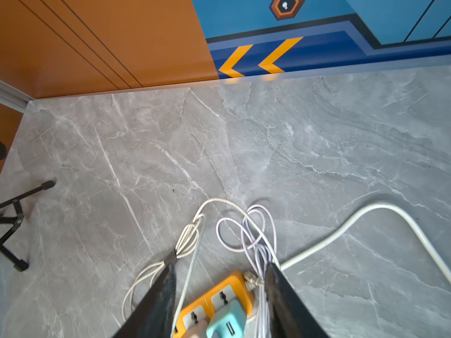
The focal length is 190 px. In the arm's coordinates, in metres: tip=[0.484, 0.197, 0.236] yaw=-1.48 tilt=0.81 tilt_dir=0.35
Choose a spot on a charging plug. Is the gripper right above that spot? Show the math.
Charging plug: pixel (229, 319)
Going straight down, the gripper lands at: (258, 245)
Offset right in the picture ≈ -0.032 m
Offset up in the picture ≈ -0.072 m
Picture right, in the arm's axes = (cos(yaw), sin(yaw)) = (cos(-1.48), sin(-1.48)) = (0.091, -0.996)
Picture up, in the arm's axes = (-sin(yaw), cos(yaw)) = (0.996, 0.091)
Move = offset right × picture right + offset up × picture up = -0.032 × (0.091, -0.996) + (-0.072) × (0.996, 0.091) = (-0.075, 0.025) m
Goal = tip + move = (0.484, 0.197) + (-0.075, 0.025) = (0.409, 0.222) m
Length of the move = √((-0.075)² + 0.025²) = 0.079 m
Lined up (within 0.02 m)? 0.079 ≥ 0.02, so no
